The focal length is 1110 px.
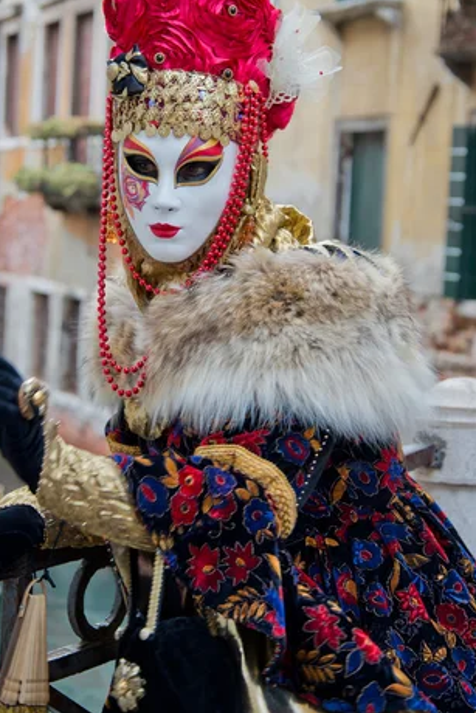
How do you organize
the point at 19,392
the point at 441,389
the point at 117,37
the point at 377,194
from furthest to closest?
the point at 377,194
the point at 441,389
the point at 117,37
the point at 19,392

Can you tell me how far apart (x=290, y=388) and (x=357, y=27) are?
7.37m

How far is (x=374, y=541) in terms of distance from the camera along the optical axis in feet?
5.98

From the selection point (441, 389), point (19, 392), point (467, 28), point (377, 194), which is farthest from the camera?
point (377, 194)

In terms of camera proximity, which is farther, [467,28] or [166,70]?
[467,28]

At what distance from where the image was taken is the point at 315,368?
5.55 ft

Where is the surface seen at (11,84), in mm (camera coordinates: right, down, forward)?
(-2891, -3475, 14069)

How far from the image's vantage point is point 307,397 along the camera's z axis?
5.49 ft

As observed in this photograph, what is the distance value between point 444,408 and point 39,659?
141 cm

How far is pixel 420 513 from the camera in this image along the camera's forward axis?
1.97 m

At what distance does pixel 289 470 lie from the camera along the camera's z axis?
1692 mm

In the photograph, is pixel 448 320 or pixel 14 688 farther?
pixel 448 320

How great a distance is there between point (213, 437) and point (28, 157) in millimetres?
12301

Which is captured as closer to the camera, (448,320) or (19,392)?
(19,392)

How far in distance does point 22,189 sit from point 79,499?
11.6 meters

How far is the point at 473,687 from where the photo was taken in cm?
184

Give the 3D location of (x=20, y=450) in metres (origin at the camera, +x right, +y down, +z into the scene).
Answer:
(-0.33, 0.14, 1.68)

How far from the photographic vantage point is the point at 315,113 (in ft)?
29.5

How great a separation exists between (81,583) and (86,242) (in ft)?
34.0

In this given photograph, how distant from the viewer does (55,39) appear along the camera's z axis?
1300 centimetres

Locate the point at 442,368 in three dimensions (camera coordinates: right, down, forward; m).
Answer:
(1.46, 0.08, 7.92)

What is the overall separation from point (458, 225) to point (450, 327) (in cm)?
72

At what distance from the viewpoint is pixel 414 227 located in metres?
8.20
